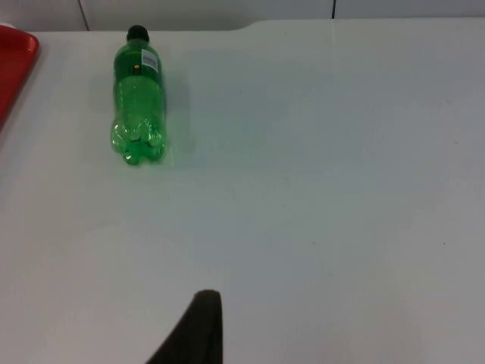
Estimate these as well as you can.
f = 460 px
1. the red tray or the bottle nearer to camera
bottle
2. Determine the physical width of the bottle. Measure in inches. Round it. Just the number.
2
